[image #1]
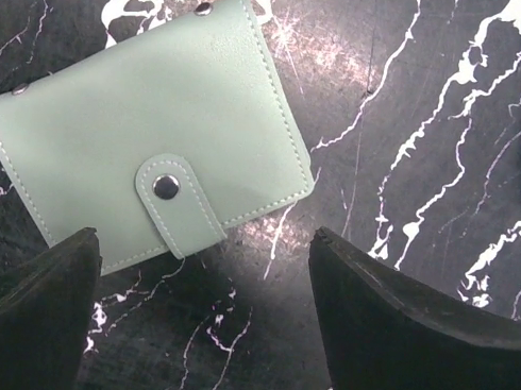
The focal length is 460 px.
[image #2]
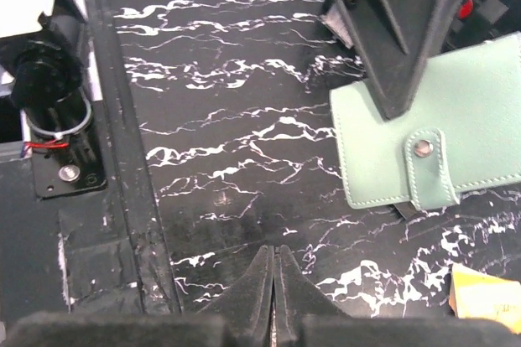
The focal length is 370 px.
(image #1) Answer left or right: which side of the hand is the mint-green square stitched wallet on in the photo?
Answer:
left
